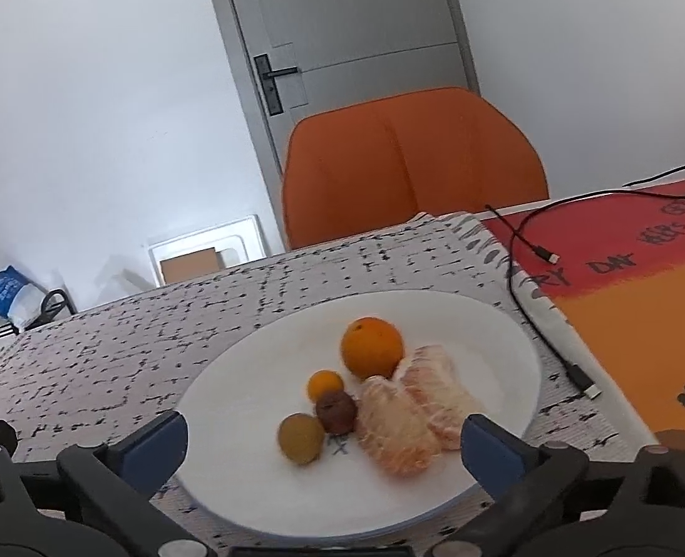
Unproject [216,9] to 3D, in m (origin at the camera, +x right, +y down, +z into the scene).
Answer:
(-0.447, -0.997, 1.476)

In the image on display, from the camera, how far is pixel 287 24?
1.52 m

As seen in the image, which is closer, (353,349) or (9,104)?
(353,349)

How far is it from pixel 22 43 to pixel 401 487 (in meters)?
2.11

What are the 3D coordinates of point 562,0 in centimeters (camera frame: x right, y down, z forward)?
(53.4, -67.4, 89.2)

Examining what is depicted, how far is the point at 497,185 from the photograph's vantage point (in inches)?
31.16

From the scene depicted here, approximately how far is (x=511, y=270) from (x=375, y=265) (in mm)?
147

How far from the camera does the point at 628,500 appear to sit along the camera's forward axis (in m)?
0.06

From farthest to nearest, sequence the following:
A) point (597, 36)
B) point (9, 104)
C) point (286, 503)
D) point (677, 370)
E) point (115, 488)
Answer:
point (9, 104) > point (597, 36) > point (677, 370) > point (286, 503) > point (115, 488)

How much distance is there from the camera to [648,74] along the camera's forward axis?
0.70m

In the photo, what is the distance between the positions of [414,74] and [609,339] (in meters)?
1.56

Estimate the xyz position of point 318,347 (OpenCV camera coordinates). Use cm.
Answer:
(-1.6, 4.7, 31.9)

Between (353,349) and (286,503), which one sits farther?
(353,349)

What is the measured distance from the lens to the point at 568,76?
101.2 cm

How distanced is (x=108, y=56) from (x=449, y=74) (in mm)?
1312

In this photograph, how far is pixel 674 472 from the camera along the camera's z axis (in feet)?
0.22

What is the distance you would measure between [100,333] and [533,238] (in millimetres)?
502

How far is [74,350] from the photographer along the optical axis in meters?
0.47

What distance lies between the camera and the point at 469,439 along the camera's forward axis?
4.66 inches

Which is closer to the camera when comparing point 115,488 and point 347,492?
point 115,488

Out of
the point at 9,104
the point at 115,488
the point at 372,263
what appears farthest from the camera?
the point at 9,104

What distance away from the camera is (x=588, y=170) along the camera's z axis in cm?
107.2

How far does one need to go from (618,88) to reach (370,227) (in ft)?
2.10
